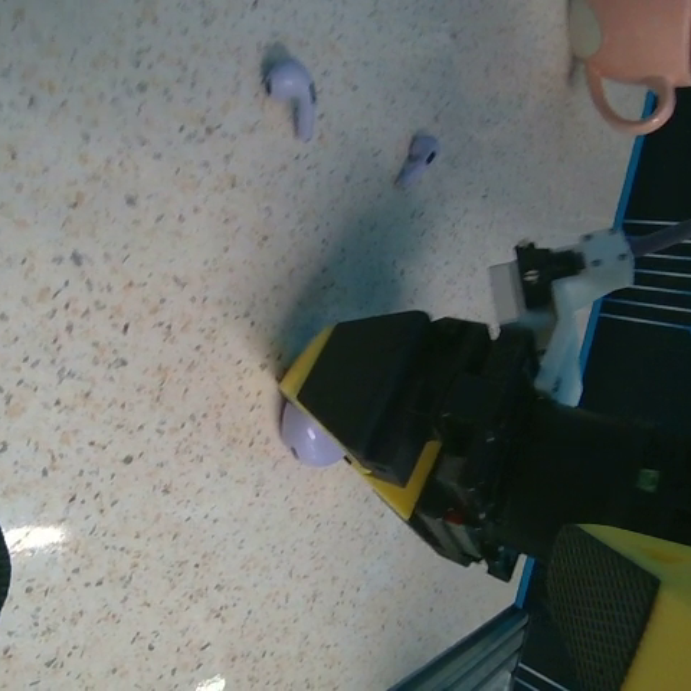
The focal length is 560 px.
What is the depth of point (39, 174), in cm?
15.9
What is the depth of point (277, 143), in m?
0.222
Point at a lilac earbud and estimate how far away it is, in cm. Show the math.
Location: (287, 82)
Endpoints: (275, 64), (313, 119)
Apparent size = √((313 − 275)² + (119 − 64)²) = 67 px
Real size ≈ 2.6 cm
Distance from the camera = focal length × real size ÷ apparent size = 560 × 2.6 ÷ 67 = 21.7 cm
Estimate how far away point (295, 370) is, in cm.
22.8
